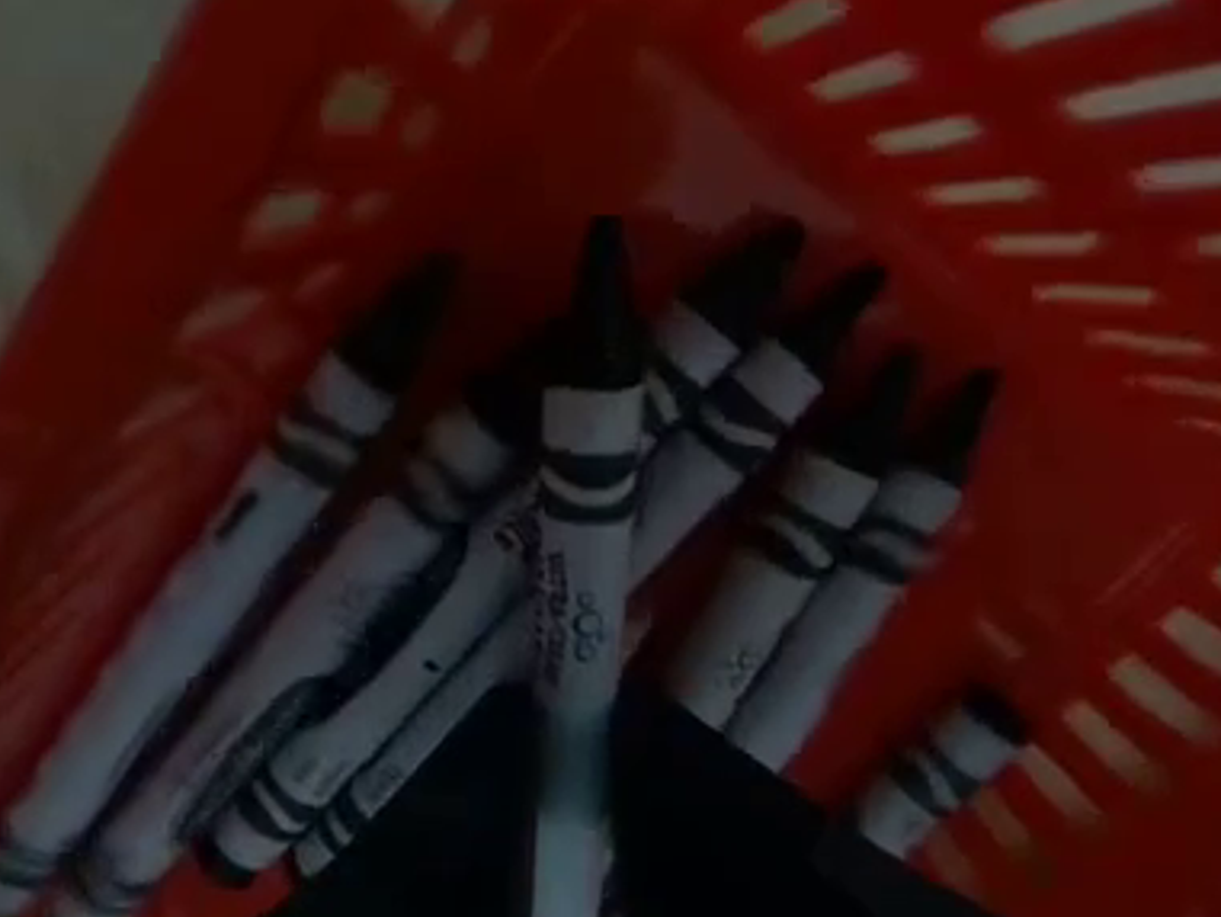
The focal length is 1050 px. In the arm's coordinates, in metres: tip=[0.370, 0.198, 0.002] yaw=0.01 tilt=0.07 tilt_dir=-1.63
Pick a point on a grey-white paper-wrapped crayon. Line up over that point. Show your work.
Grey-white paper-wrapped crayon: pixel (706, 325)
Spot straight below the gripper: (578, 716)
Error right in the picture ≈ 0.010 m
Error up in the picture ≈ 0.041 m
Picture right, in the arm's axes = (cos(yaw), sin(yaw)) = (cos(0.01), sin(0.01)) = (1.000, 0.010)
Picture up, in the arm's axes = (-sin(yaw), cos(yaw)) = (-0.010, 1.000)
Move = error right × picture right + error up × picture up = 0.010 × (1.000, 0.010) + 0.041 × (-0.010, 1.000) = (0.010, 0.041) m
New position = tip + move = (0.370, 0.198) + (0.010, 0.041) = (0.380, 0.239) m
Length of the move = √(0.010² + 0.041²) = 0.042 m
Already lined up (within 0.02 m)? 0.042 ≥ 0.02, so no
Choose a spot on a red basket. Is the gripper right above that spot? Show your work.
Red basket: pixel (1148, 152)
Spot straight below the gripper: (578, 716)
Error right in the picture ≈ 0.033 m
Error up in the picture ≈ 0.058 m
Picture right, in the arm's axes = (cos(yaw), sin(yaw)) = (cos(0.01), sin(0.01)) = (1.000, 0.010)
Picture up, in the arm's axes = (-sin(yaw), cos(yaw)) = (-0.010, 1.000)
Move = error right × picture right + error up × picture up = 0.033 × (1.000, 0.010) + 0.058 × (-0.010, 1.000) = (0.032, 0.058) m
New position = tip + move = (0.370, 0.198) + (0.032, 0.058) = (0.402, 0.256) m
Length of the move = √(0.032² + 0.058²) = 0.066 m
Lined up (within 0.02 m)? 0.066 ≥ 0.02, so no
